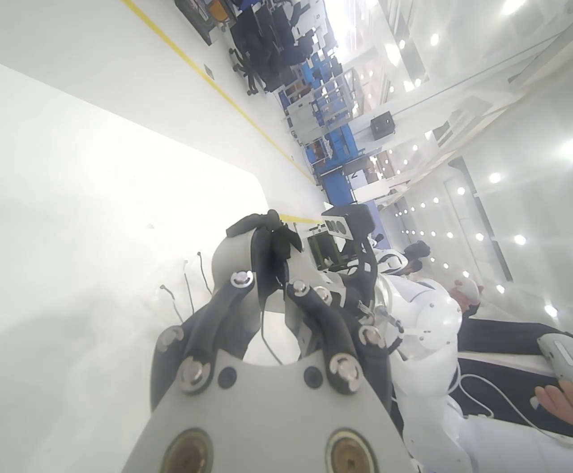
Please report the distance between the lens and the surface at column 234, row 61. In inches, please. The camera sees the surface at column 234, row 61 at a depth of 116.2in.
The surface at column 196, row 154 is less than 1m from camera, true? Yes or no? Yes
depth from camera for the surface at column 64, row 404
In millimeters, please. The camera sees the surface at column 64, row 404 at a depth of 174mm.
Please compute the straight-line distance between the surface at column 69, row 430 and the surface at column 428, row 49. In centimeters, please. A straight line from the surface at column 69, row 430 to the surface at column 428, row 49 would be 703.2cm long.
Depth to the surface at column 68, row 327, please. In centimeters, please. Seen from the camera, the surface at column 68, row 327 lies at a depth of 19.2cm.
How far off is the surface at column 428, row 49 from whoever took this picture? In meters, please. The distance between the lens and the surface at column 428, row 49 is 4.443m.
